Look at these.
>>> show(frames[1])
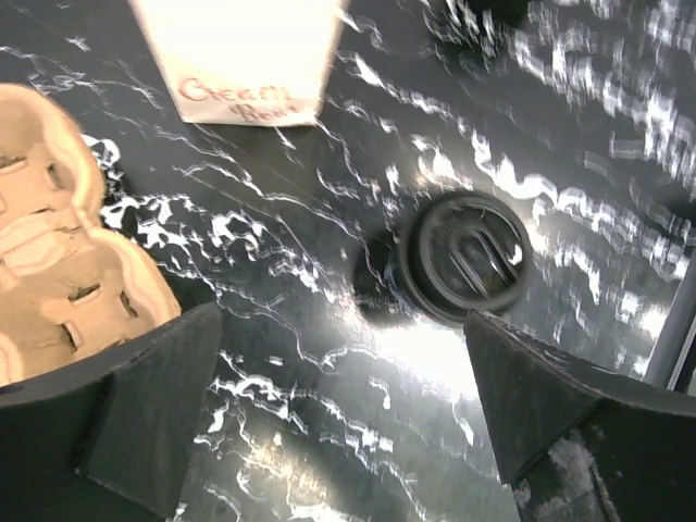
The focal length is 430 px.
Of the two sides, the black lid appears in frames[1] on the right.
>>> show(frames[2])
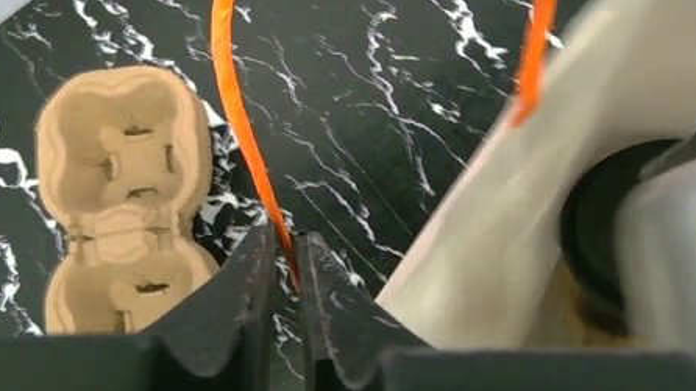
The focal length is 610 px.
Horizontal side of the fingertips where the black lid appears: right
